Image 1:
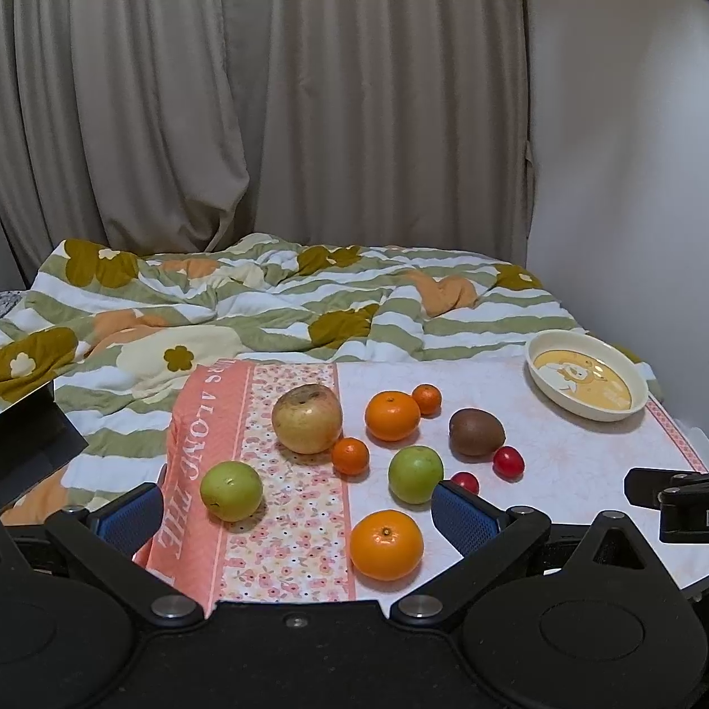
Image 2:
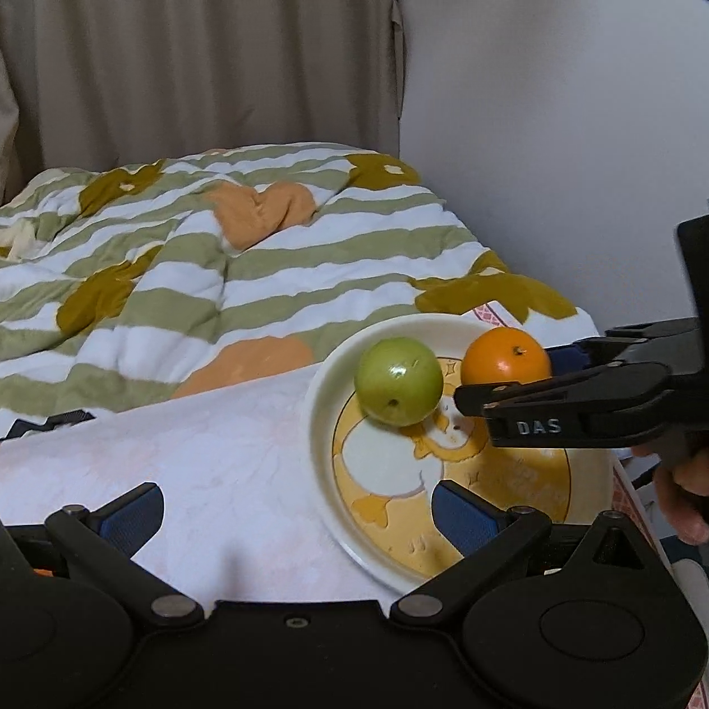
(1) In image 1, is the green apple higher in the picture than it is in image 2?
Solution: No.
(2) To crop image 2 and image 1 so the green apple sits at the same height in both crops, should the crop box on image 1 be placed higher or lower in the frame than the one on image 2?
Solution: Lower.
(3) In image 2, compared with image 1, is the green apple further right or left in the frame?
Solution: Right.
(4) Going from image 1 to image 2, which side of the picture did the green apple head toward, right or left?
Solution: Right.
